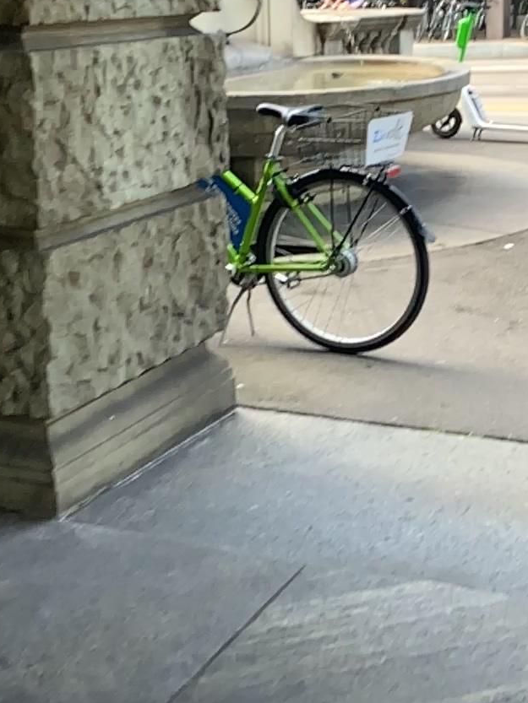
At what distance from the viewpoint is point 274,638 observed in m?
2.91

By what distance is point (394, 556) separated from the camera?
3281 mm

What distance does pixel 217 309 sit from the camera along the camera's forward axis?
13.8ft

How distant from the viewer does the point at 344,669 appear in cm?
277

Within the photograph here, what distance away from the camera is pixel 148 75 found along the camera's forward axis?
3766 mm

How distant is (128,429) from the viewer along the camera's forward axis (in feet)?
12.8

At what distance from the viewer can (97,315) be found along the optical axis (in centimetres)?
376

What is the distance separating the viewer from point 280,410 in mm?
4430

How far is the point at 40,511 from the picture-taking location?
3624 mm
